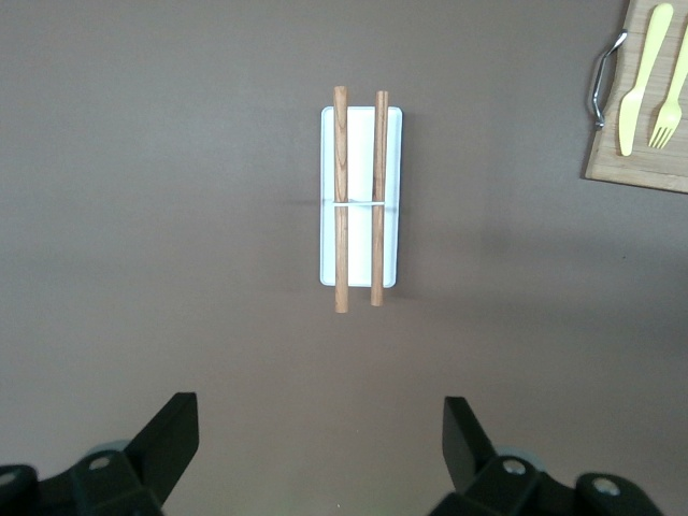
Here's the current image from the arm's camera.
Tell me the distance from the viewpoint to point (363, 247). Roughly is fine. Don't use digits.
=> Fifty-seven centimetres
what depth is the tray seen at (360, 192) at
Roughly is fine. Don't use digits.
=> Fifty-six centimetres
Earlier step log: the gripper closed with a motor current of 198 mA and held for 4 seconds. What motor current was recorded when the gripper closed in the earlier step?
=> 198 mA
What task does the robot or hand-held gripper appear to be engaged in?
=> The gripper appears to be positioned for handling utensils or sticks laid out on a surface.
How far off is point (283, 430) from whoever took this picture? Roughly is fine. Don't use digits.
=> Sixty-four centimetres
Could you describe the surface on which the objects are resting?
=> The objects rest on a plain, smooth, greyish-brown surface.
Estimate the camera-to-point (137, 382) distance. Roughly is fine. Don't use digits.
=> Sixty-four centimetres
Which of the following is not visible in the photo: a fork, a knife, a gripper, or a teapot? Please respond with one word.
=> Teapot
